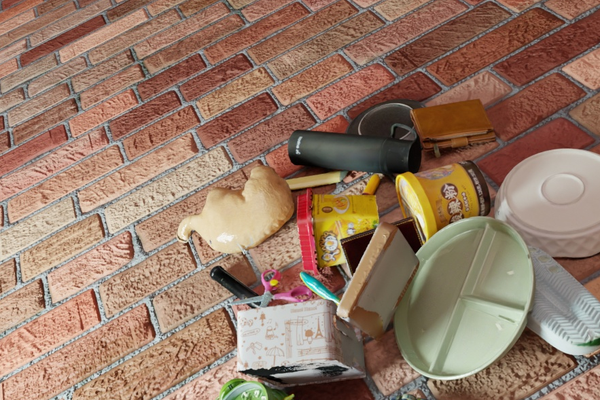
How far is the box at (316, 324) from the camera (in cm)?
81.7
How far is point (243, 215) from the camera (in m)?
1.055
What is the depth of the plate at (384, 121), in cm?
117.6
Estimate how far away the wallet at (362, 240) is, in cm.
93.3
